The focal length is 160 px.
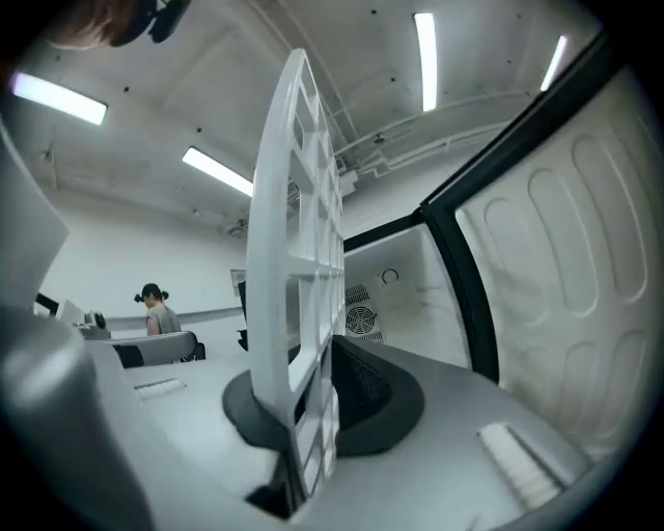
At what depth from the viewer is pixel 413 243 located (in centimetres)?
27.5

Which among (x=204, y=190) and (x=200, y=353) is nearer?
(x=200, y=353)

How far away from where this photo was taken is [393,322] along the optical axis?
1.355 feet

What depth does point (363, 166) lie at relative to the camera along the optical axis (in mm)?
2274

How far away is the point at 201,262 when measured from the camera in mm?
2257

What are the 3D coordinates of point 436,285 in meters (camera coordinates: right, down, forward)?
(0.192, 0.042, 0.252)

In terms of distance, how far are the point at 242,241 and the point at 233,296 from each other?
1.299 meters

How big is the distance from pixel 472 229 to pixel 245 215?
320.0 centimetres

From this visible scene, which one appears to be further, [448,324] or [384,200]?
[384,200]

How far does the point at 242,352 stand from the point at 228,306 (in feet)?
2.773

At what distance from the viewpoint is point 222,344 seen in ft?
6.843

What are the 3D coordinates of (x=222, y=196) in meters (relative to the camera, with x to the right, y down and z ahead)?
(-1.869, -1.141, 2.273)

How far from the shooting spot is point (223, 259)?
8.807 feet

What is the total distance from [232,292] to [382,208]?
10.322 feet

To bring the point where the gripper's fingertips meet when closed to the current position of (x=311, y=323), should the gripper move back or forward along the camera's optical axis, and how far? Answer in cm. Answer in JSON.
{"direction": "back", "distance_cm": 2.7}

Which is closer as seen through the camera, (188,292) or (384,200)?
(188,292)

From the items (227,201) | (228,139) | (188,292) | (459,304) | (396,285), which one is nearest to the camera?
(459,304)

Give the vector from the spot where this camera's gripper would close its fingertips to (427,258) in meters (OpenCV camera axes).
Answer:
(0.180, -0.060, 0.147)

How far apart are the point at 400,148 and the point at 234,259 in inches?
148.61

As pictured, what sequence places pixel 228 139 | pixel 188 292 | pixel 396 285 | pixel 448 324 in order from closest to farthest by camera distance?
pixel 448 324
pixel 396 285
pixel 228 139
pixel 188 292

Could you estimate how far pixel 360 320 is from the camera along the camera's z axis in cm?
43.3

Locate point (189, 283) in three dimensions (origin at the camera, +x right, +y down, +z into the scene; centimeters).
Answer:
(-221.9, 33.2, 195.3)

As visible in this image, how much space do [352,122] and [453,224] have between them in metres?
2.639

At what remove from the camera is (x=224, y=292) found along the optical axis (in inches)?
97.46

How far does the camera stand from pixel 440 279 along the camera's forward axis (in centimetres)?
23.2

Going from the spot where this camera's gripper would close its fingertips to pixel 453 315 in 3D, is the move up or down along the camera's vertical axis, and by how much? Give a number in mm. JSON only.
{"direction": "down", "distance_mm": 34}

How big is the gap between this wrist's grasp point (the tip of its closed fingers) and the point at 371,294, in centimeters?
36.0
